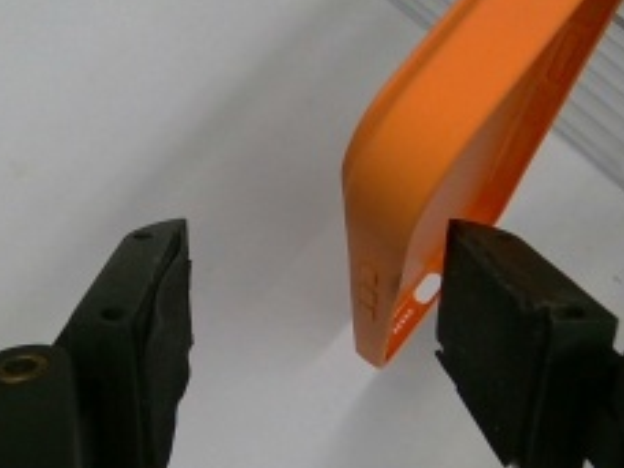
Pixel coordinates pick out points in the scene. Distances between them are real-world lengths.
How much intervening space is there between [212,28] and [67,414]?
252 mm

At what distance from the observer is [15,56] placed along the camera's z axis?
10.71 inches

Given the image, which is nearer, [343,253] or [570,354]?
[570,354]

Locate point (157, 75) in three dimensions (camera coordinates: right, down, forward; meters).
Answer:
(-0.072, -0.074, 0.278)

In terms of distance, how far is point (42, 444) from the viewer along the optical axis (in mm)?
59

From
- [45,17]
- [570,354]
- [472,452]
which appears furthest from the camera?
[45,17]

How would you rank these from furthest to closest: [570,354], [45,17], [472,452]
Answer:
[45,17] > [472,452] > [570,354]

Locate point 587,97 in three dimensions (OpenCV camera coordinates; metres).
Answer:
(0.132, -0.066, 0.298)

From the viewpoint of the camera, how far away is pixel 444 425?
10.07 inches

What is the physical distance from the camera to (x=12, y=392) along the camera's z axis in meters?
0.07

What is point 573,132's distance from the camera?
0.961ft

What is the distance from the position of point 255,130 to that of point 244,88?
2.1 centimetres

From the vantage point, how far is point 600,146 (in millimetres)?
293

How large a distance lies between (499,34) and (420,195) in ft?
0.08

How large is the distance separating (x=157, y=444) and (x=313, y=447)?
17.8 cm

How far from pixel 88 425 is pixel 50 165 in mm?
213

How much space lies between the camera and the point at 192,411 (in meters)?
0.24

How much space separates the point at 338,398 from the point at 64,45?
0.671 ft

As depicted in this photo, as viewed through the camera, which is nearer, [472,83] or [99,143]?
[472,83]

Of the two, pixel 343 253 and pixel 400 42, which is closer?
pixel 343 253

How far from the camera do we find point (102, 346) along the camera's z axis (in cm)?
7.5

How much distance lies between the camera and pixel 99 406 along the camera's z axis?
0.08m

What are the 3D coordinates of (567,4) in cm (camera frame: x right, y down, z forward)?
(3.4, -3.0, 8.2)
